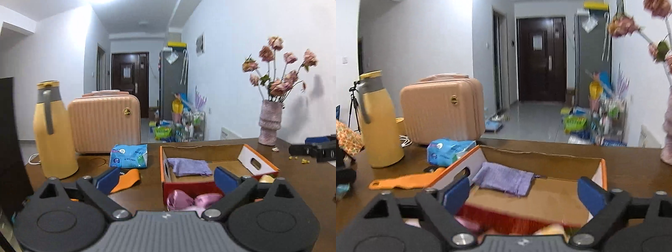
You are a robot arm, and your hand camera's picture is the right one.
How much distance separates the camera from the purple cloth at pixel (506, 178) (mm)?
472 millimeters
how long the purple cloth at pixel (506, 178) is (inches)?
5.1 inches
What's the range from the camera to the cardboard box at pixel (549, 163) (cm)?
49.9 centimeters
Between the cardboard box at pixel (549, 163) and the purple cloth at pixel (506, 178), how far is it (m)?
0.111 meters
